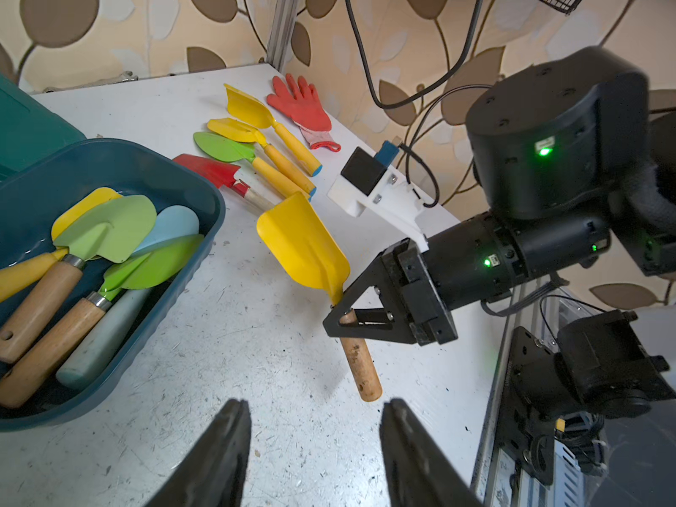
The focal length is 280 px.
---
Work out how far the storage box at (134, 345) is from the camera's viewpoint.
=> ~0.199 m
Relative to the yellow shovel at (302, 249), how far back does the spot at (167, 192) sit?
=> ~0.082 m
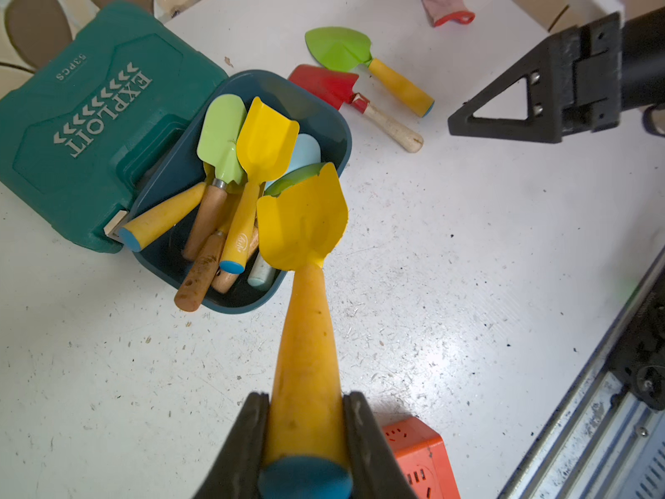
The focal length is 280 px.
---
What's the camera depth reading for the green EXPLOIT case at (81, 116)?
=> ~0.277 m
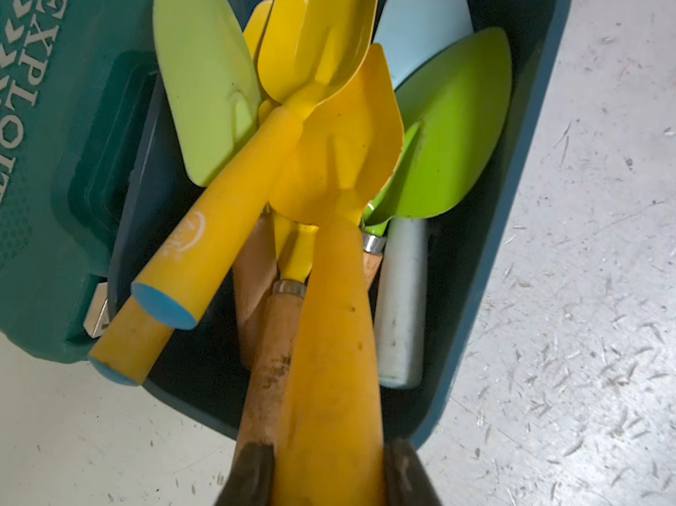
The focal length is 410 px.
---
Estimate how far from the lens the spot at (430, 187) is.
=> ~0.188 m
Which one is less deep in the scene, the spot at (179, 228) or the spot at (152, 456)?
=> The spot at (179, 228)
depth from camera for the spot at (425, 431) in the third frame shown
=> ~0.171 m
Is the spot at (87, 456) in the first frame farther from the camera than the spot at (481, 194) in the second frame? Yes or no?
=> No
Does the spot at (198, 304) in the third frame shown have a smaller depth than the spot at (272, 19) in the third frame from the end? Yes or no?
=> Yes
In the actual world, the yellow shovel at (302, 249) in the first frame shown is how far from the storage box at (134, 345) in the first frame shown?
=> ~0.146 m
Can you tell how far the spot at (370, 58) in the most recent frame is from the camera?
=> ~0.192 m
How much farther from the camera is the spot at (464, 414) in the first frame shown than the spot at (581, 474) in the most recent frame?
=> 0.139 m
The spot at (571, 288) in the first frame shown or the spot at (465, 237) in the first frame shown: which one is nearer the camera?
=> The spot at (465, 237) in the first frame shown
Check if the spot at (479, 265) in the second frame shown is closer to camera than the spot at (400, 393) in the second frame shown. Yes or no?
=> No
